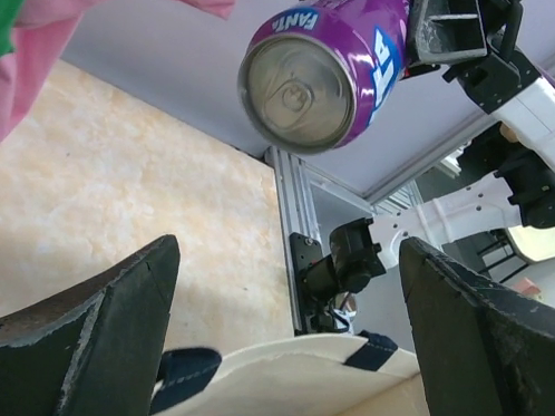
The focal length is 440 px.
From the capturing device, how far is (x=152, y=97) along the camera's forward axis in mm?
731

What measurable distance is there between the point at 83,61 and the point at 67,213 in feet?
0.929

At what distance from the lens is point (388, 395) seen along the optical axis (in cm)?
38.6

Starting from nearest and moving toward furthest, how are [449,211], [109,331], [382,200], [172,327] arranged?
[109,331] < [172,327] < [449,211] < [382,200]

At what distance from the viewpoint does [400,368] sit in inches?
14.30

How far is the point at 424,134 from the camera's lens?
0.892 m

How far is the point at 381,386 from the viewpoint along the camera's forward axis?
1.248 feet

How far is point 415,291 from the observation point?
129mm

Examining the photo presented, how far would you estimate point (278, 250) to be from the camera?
722mm

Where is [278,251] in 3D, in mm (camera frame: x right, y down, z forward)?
(1, 71, 720)

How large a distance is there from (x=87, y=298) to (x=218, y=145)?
0.691m

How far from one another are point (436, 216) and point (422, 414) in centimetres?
30.0

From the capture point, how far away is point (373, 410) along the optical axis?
0.391 metres

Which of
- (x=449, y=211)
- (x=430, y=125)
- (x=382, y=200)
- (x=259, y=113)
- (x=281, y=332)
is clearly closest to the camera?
(x=259, y=113)

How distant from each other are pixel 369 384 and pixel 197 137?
19.81 inches

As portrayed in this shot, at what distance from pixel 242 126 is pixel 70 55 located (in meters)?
0.312

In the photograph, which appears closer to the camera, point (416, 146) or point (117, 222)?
point (117, 222)

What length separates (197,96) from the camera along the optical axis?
0.765 m

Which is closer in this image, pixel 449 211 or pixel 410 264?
pixel 410 264

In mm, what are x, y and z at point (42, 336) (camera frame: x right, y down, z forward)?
(-38, 21, 71)

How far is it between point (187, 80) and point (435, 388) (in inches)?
27.79

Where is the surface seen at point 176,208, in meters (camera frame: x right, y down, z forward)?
(-0.143, 0.000, 0.621)
